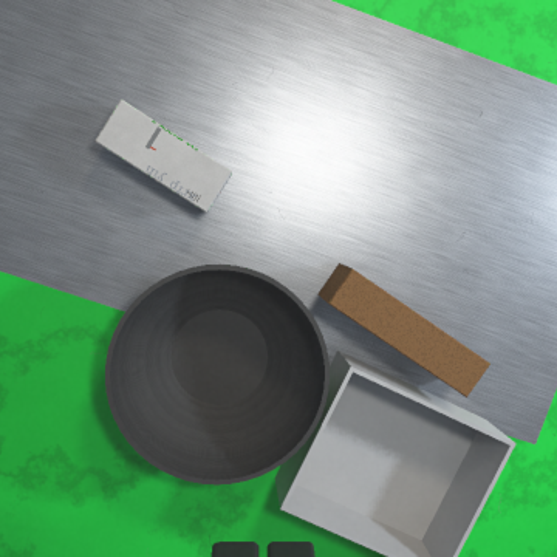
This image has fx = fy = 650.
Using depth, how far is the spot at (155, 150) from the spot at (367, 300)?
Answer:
~15.4cm
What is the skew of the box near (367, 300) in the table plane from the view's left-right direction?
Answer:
~34°
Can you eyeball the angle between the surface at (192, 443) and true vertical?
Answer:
~34°
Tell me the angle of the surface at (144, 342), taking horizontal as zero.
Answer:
~49°
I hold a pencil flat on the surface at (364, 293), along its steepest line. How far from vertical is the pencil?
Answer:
~90°
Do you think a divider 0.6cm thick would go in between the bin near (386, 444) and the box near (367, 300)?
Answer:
yes
